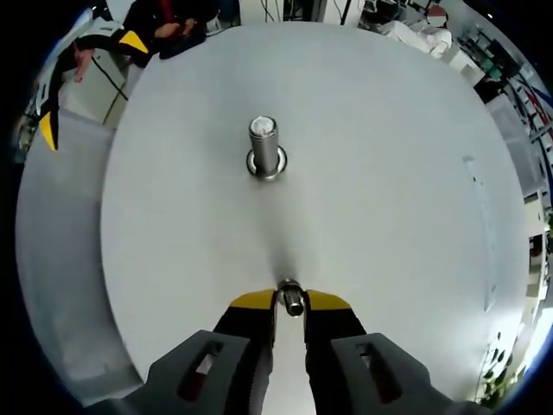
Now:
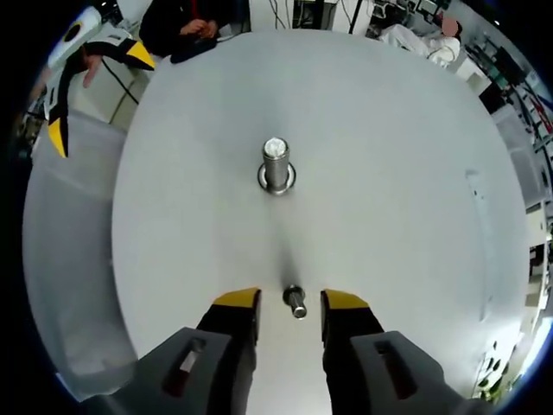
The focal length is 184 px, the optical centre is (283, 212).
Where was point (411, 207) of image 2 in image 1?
[411, 193]
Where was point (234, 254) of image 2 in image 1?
[223, 247]
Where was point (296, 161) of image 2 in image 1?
[288, 149]
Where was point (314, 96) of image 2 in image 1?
[305, 83]
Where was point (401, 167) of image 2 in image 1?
[398, 152]
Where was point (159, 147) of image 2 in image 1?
[147, 140]
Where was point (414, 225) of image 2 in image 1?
[414, 212]
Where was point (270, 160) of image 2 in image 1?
[257, 139]
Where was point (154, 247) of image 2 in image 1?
[141, 243]
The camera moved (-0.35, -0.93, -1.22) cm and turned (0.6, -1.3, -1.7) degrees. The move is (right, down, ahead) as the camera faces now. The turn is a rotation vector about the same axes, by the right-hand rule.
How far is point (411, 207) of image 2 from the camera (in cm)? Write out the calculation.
Same point in image 1: (411, 193)
Lens distortion: too large to triangulate
Depth: about 18.0 cm
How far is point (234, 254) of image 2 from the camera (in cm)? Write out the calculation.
Same point in image 1: (223, 247)
Lens distortion: small
Corrected for the turn = (223, 247) rotated by (-0.6, 1.3, 1.7) degrees = (226, 247)
Shift in x = 226 - 234 = -8 px, too small to triangulate
Depth: about 16.6 cm
